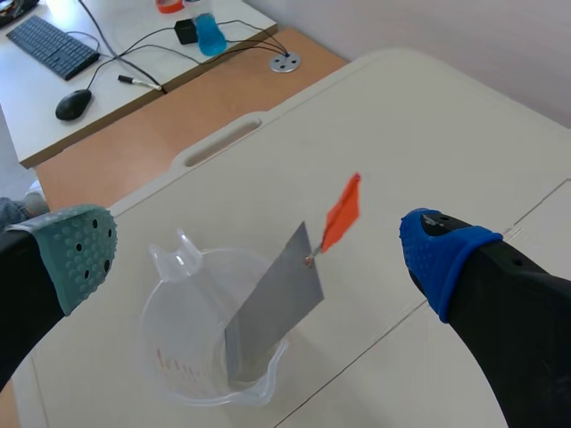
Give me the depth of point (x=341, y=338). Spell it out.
Twenty-seven centimetres.
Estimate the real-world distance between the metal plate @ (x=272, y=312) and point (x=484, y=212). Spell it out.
Twenty-three centimetres.
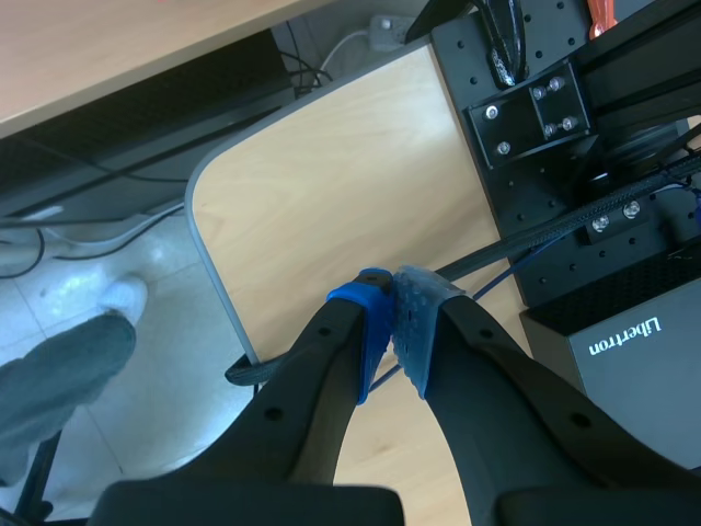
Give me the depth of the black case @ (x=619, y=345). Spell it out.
Thirty-two centimetres.
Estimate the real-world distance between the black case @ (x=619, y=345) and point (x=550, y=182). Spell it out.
Fourteen centimetres.
